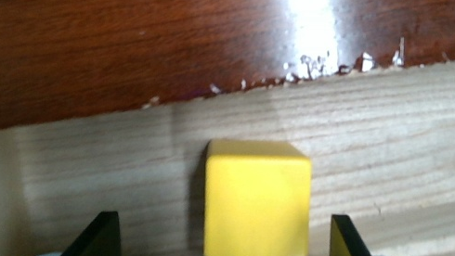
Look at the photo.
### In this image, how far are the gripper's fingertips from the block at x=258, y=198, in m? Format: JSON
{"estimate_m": 0.017}

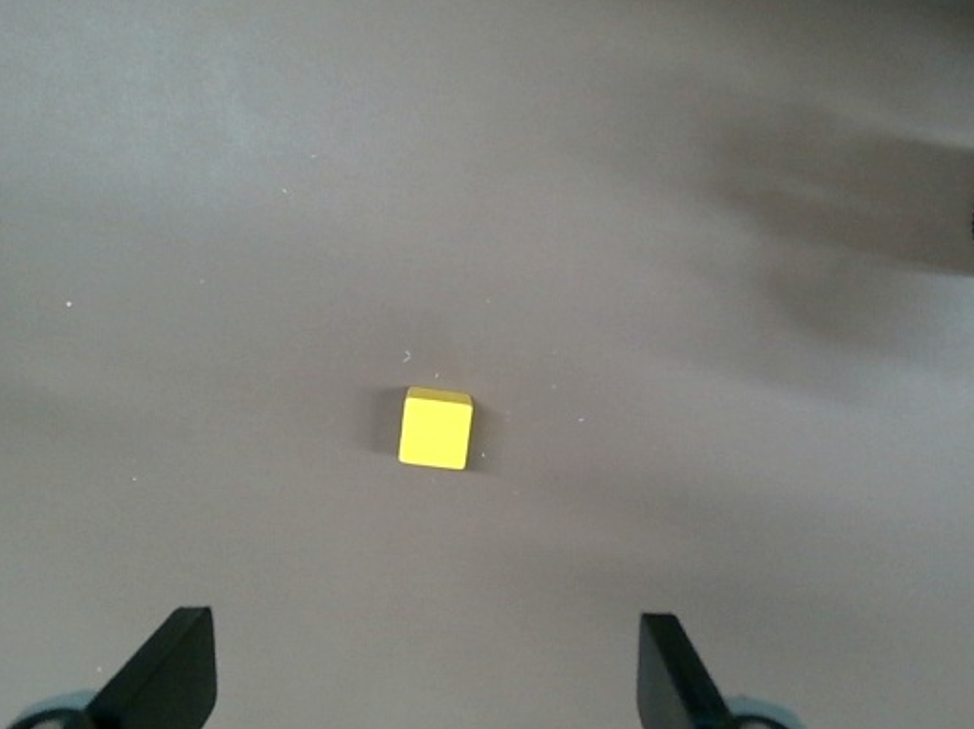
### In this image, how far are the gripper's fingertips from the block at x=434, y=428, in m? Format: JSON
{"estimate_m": 0.381}

